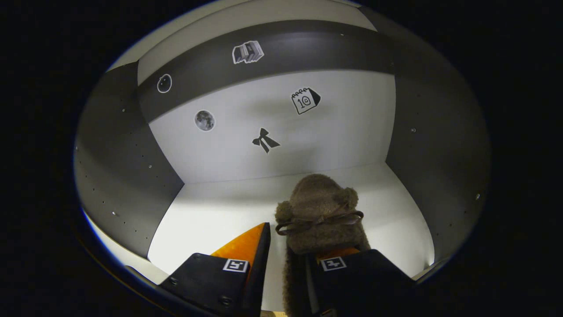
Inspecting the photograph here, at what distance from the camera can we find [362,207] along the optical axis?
0.18 meters

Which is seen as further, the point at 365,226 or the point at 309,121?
the point at 309,121

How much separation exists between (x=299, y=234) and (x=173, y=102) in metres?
0.31

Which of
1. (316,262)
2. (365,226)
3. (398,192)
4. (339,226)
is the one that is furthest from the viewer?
(398,192)

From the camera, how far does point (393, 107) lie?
17.9cm

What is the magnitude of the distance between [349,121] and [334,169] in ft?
0.37

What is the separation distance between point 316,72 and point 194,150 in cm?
28.0

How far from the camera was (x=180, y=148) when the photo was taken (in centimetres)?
25.1

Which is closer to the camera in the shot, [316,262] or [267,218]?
[316,262]

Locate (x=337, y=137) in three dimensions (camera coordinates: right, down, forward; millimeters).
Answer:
(96, -49, 230)

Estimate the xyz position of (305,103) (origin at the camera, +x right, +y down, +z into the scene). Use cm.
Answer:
(3.5, -10.1, 19.8)

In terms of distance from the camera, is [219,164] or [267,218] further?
[219,164]

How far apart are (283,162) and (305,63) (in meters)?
0.20

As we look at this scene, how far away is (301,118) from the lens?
213 mm

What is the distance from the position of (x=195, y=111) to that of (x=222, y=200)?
0.658 ft

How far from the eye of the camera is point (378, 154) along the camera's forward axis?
0.806 ft

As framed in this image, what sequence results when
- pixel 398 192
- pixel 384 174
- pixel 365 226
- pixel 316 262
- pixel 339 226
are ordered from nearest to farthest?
pixel 316 262, pixel 339 226, pixel 365 226, pixel 398 192, pixel 384 174

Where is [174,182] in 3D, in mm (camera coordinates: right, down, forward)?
(-281, 61, 284)

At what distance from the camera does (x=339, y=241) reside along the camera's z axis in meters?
0.08

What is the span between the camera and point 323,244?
8.5cm

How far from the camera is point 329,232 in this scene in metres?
0.10

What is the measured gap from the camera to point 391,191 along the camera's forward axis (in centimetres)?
19.0

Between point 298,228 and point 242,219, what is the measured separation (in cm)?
13.1
